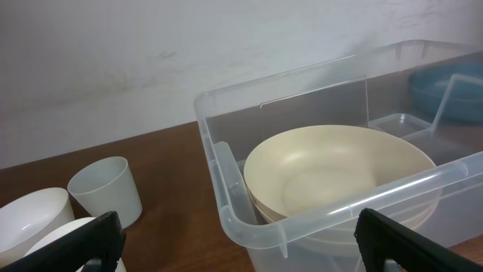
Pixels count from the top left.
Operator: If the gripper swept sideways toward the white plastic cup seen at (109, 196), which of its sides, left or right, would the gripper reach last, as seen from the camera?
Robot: left
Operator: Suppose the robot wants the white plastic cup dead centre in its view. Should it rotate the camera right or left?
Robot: left
